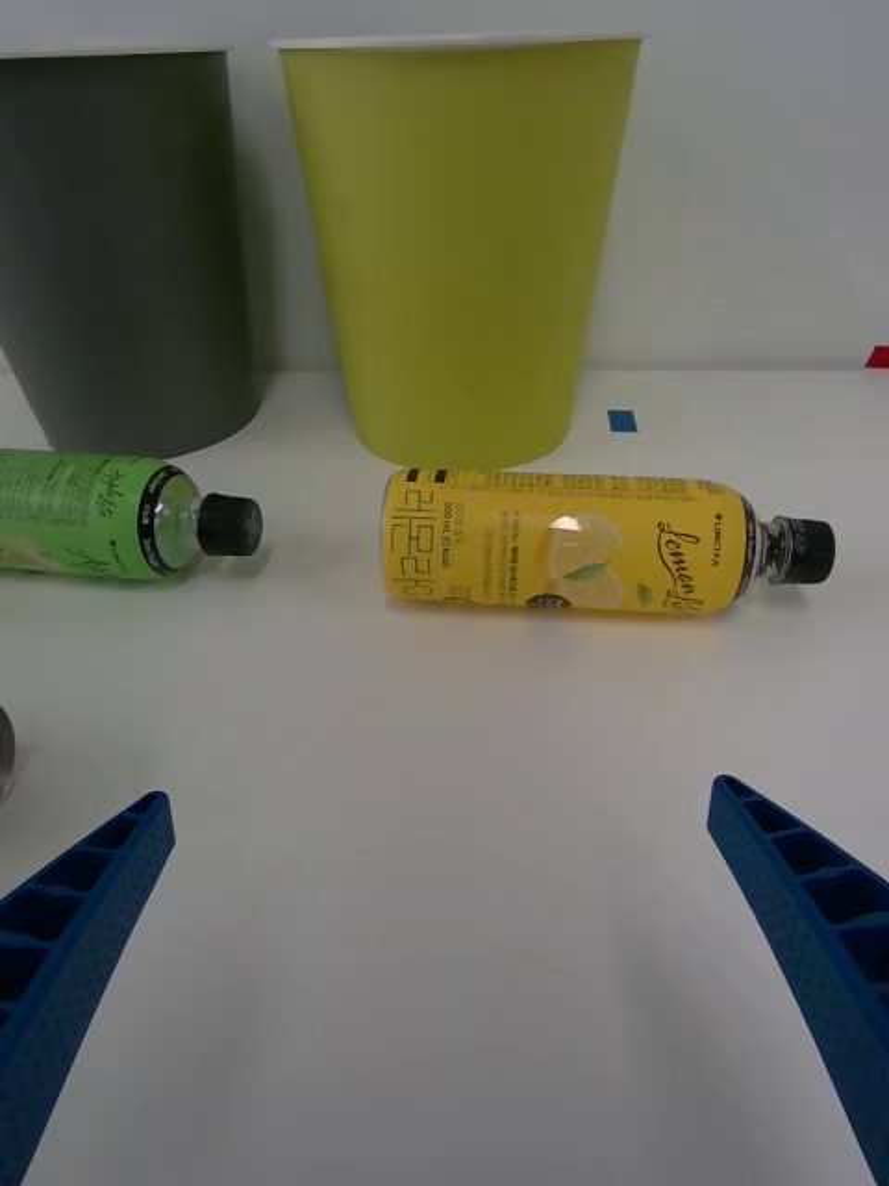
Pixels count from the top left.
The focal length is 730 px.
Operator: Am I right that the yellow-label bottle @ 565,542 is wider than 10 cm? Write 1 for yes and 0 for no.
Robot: 0
